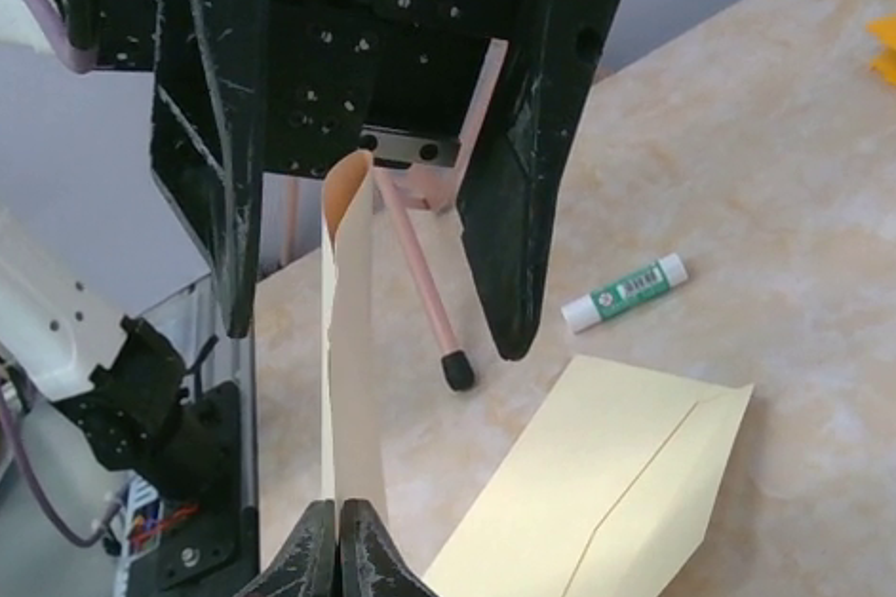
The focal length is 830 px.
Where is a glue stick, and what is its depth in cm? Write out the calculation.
Pixel: (657, 278)
Edge pixels: (568, 321), (683, 266)
Size in the image = sqrt((683 - 568)^2 + (321 - 266)^2) = 127 px
Physical size ≈ 7.9 cm
Distance = focal length * physical size / size in the image = 830 * 7.9 / 127 = 51.6 cm
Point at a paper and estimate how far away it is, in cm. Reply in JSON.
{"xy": [579, 535], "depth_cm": 45.6}
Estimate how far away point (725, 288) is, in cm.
51.2
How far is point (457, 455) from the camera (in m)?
0.54
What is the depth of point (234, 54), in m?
0.18
